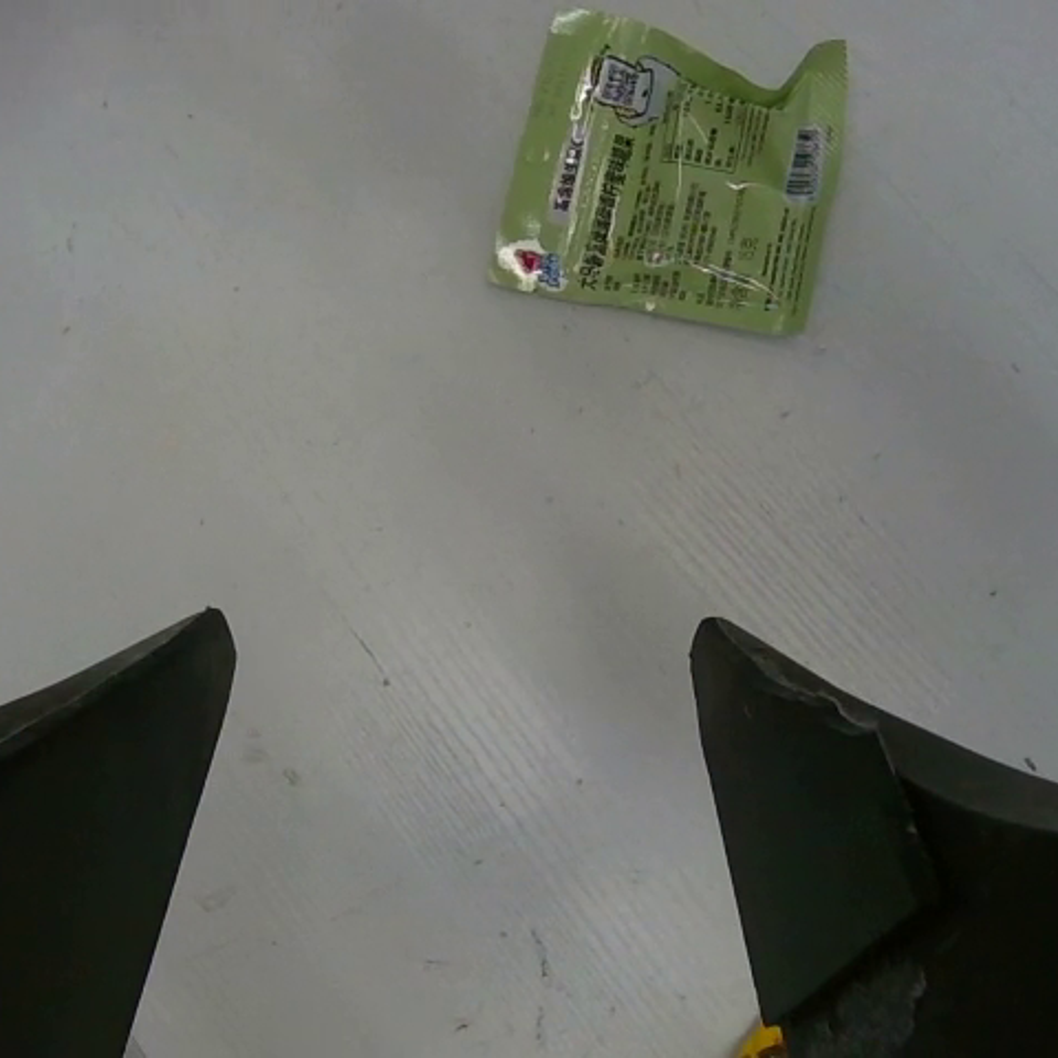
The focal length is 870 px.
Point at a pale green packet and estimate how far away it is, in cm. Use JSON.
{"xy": [675, 181], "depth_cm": 27.3}
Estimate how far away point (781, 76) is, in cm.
28.0
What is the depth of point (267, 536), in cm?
30.8
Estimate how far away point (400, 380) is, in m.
0.30
